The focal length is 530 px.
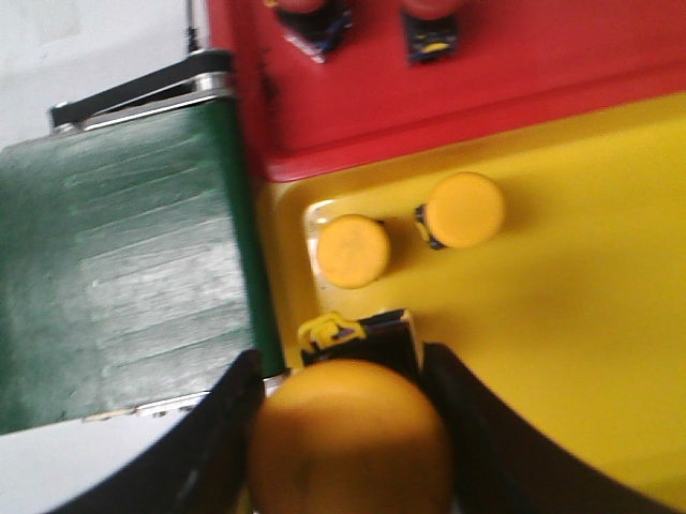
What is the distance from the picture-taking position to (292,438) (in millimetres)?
88

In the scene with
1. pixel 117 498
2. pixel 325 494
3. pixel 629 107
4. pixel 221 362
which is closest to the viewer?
pixel 117 498

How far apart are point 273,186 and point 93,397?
15.1cm

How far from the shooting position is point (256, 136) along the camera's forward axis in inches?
12.48

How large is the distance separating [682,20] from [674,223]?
0.407 ft

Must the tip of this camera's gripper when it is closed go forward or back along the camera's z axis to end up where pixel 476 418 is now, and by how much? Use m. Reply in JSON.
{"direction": "back", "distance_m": 0.034}

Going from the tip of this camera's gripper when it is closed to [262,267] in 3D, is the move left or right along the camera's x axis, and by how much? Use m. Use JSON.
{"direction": "left", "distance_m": 0.045}

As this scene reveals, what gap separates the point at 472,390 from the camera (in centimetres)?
9.1

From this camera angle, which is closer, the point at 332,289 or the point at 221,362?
the point at 221,362

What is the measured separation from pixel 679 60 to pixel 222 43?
0.908 feet

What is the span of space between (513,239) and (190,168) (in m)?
0.20

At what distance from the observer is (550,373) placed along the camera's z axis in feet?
1.08

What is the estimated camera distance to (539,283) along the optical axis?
1.083 ft

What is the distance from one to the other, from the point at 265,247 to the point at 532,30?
8.37 inches

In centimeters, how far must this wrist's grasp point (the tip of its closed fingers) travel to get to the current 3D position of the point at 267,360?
16.8

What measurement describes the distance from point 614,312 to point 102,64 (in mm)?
368

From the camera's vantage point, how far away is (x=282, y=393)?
0.304 feet

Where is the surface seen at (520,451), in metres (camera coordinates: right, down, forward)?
(0.025, 0.029, 0.074)

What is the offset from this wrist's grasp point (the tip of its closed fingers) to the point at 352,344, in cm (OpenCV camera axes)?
(0.0, -1.0, 0.0)

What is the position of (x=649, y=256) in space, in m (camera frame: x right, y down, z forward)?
(0.188, 0.007, 0.324)

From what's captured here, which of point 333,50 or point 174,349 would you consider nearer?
point 174,349

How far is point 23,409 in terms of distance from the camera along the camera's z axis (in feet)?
0.94

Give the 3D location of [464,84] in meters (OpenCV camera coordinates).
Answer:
(0.079, -0.101, 0.334)

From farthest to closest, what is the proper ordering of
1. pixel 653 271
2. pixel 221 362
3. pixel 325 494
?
pixel 653 271 > pixel 221 362 > pixel 325 494

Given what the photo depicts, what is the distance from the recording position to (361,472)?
0.09 meters

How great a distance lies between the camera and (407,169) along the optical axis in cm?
32.5
